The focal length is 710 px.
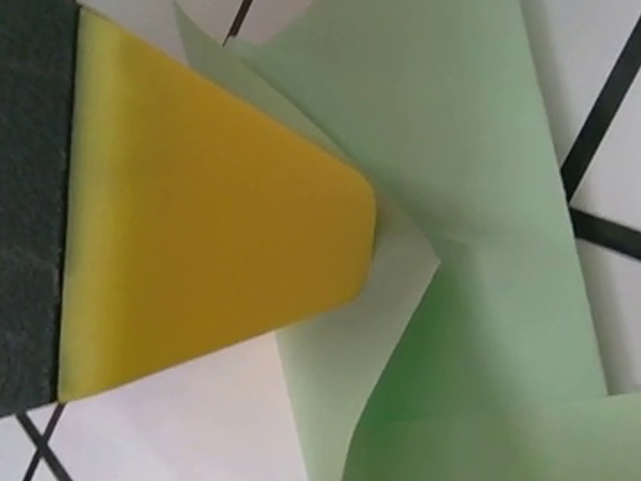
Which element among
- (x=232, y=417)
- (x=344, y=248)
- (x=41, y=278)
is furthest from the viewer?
(x=232, y=417)

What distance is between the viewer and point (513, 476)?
0.095m

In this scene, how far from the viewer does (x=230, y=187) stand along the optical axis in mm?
72

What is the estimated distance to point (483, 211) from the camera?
0.113 m

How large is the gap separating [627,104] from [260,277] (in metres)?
0.062

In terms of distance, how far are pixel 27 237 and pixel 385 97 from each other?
0.088 meters

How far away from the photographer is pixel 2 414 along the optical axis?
0.061 metres

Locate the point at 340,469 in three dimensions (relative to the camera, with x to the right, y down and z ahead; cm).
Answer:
(0.3, 3.8, 11.4)

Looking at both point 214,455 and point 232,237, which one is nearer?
point 232,237

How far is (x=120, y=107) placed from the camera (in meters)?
0.062

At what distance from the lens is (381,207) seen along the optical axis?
0.126 metres

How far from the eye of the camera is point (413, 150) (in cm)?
12.7

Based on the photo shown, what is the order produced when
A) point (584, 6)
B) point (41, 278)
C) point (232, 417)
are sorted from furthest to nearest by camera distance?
point (232, 417)
point (584, 6)
point (41, 278)

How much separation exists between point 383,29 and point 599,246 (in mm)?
65

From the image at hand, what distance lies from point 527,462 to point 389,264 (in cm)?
4.1

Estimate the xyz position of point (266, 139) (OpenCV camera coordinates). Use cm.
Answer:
(-0.6, -1.0, 7.4)

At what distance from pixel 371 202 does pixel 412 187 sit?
0.126ft

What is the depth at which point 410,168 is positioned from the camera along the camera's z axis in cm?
12.6

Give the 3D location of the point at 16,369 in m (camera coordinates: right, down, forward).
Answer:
(-0.027, 0.011, 0.061)

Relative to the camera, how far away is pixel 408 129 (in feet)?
0.424

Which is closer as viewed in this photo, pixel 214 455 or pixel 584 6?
pixel 584 6

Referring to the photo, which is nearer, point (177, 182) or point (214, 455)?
point (177, 182)
